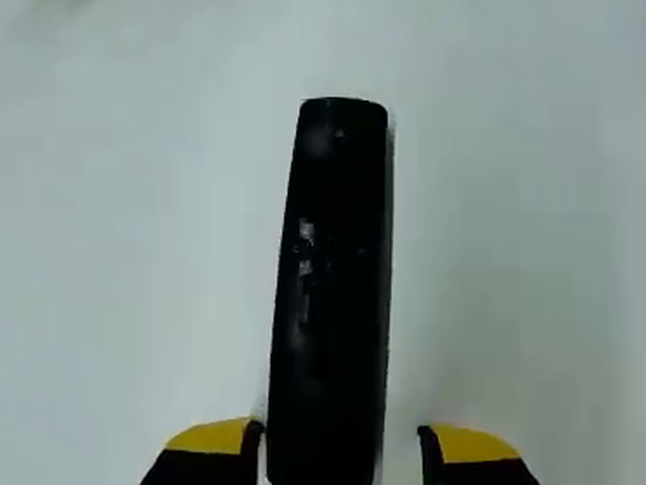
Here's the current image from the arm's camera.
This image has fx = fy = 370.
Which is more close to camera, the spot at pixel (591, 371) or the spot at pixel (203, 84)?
the spot at pixel (591, 371)
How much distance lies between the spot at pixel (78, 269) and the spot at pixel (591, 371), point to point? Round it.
roughly 24 centimetres
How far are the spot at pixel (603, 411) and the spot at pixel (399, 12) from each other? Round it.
roughly 23 centimetres
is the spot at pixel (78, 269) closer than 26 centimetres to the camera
yes
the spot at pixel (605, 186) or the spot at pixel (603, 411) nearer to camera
the spot at pixel (603, 411)
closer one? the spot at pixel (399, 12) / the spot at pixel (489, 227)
the spot at pixel (489, 227)
